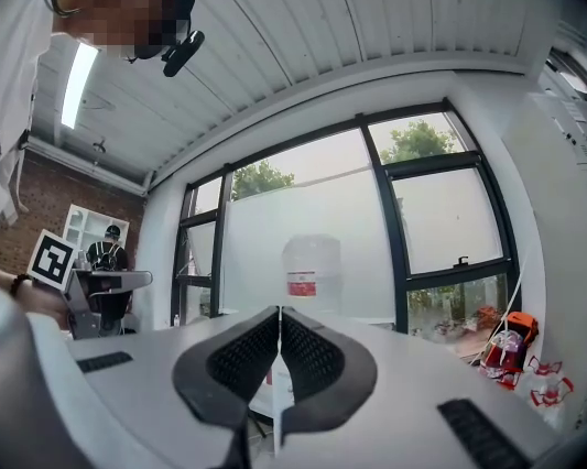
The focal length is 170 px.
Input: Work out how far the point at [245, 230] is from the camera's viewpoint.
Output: It's roughly 172cm from the lens.
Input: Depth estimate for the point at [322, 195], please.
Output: It's 143cm away.
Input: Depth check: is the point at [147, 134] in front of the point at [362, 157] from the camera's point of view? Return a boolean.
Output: False
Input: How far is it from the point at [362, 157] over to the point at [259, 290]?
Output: About 153cm.
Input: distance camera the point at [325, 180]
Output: 145cm.
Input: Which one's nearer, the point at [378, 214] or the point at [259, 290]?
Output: The point at [378, 214] is closest.
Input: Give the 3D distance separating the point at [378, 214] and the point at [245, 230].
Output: Close to 128cm.
